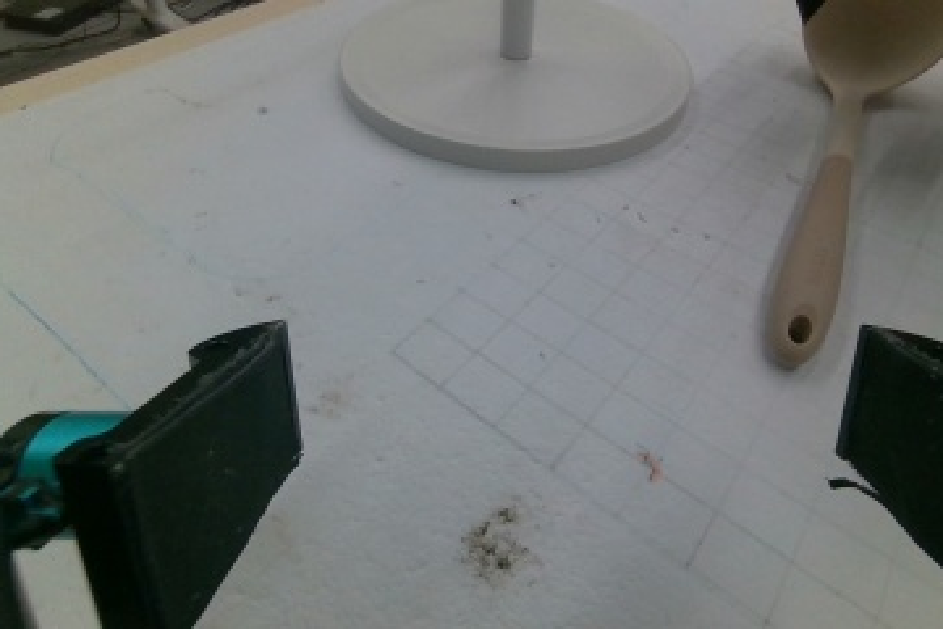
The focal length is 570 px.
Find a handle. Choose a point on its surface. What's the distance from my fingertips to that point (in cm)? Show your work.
Where the fingertips would meet: at (559, 352), depth ≈ 11.4 cm
Handle: at (805, 289), depth ≈ 21.8 cm
Ahead = object depth - fingertip depth = 21.8 - 11.4 = 10.4 cm
Right of the fingertips ≈ 10.4 cm
Down from the fingertips ≈ -1.7 cm
Distance = sqrt(ahead^2 + right^2 + down^2) = sqrt(10.4^2 + 10.4^2 + (-1.7)^2) = 14.8 cm
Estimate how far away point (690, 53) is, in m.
0.386
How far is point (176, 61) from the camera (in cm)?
34.0
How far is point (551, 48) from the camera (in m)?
0.352
